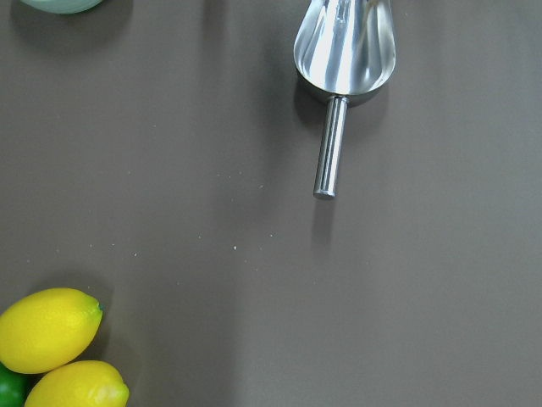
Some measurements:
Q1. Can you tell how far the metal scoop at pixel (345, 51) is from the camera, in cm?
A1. Roughly 39.2cm.

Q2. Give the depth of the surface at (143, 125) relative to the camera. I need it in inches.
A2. That's 15.9in.

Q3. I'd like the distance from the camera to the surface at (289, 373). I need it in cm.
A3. 36.4cm, roughly.

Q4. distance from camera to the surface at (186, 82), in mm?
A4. It's roughly 409mm from the lens.

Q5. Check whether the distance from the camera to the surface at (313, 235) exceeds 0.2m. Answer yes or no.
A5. Yes.

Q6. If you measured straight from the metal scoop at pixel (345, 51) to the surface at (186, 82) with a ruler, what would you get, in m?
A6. They're about 0.166m apart.

